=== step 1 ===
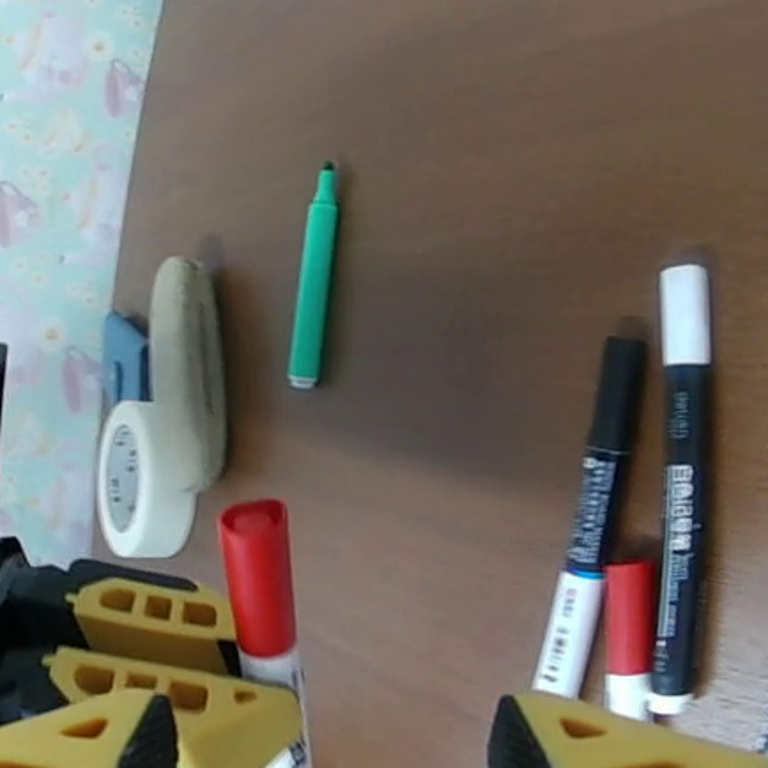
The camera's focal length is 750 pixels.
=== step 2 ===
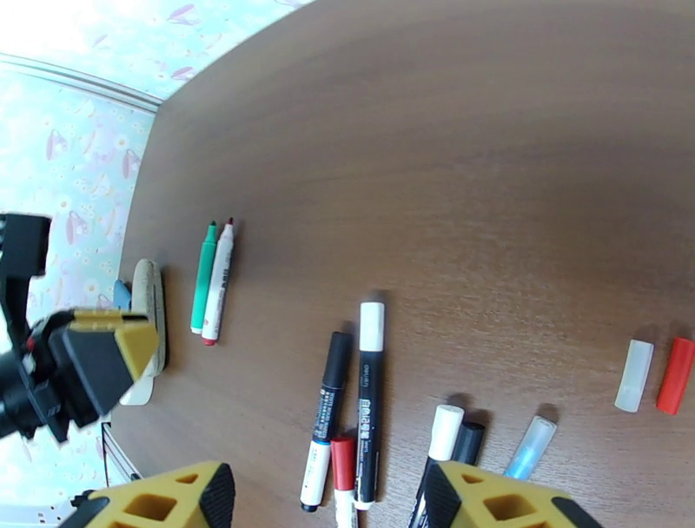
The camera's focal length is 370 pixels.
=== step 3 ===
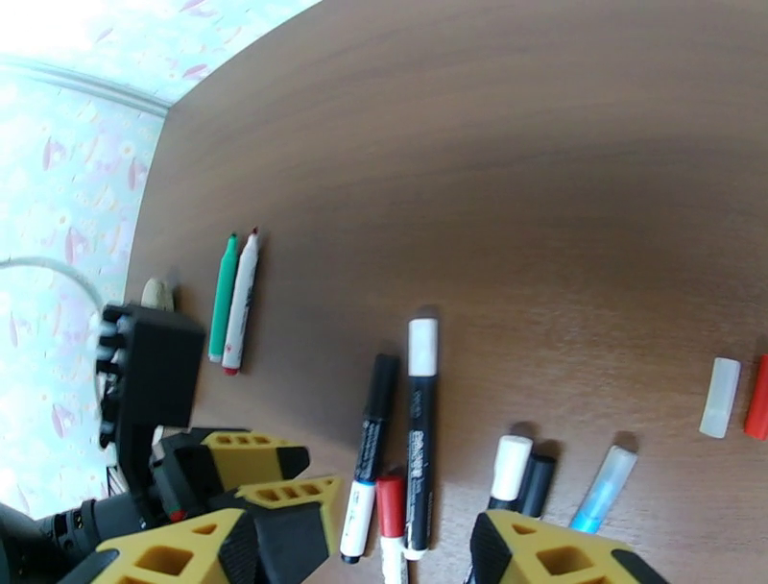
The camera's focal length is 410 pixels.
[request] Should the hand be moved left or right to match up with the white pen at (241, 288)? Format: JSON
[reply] {"estimate": "left"}
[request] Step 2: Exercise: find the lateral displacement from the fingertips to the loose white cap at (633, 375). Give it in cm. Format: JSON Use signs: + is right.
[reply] {"right_cm": 14.8}
